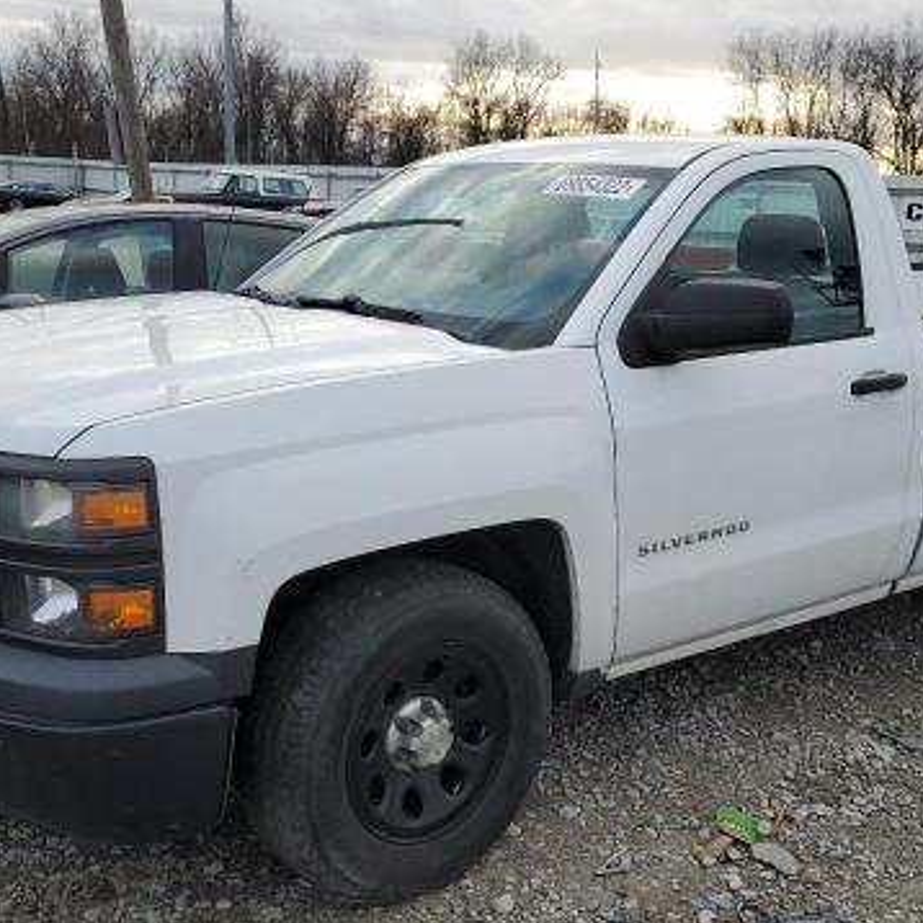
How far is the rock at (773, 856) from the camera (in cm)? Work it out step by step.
Opposite edges: (751, 844), (801, 873)
True span ≈ 15.9 cm
Span in the image = √((801 − 751)² + (873 − 844)²) = 58 px
Focal length ≈ 1310 px
Depth = focal length × true span ÷ span in the image = 1310 × 15.9 ÷ 58 = 359.1 cm
